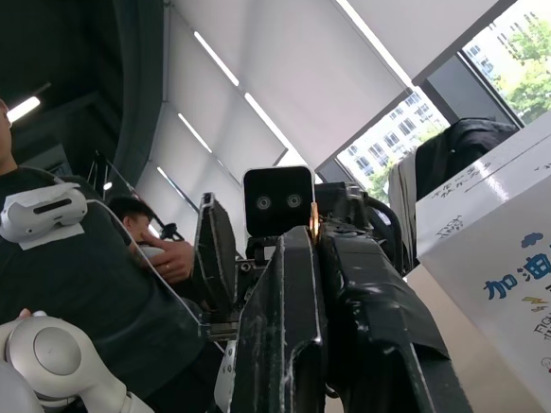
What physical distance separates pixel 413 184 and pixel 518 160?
80.5 centimetres

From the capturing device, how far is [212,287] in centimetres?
14.6

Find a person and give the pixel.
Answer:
(36, 255)

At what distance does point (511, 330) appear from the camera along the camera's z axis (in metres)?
0.210

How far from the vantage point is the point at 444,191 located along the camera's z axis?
11.43 inches

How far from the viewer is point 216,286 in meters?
0.146

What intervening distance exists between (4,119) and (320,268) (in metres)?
1.042

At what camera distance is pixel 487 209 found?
20.8cm

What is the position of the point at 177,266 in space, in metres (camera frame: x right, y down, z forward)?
(-0.241, 0.148, 0.914)

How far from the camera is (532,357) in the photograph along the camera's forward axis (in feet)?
0.687

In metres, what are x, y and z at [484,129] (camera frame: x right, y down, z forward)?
(0.505, -0.189, 0.892)

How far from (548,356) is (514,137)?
154 millimetres

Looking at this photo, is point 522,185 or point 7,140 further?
point 7,140

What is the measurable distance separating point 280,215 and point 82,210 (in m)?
0.657

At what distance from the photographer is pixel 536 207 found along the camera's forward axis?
19.1cm

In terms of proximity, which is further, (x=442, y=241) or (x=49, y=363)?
(x=49, y=363)

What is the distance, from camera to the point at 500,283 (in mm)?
207

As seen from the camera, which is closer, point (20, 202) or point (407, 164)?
point (20, 202)
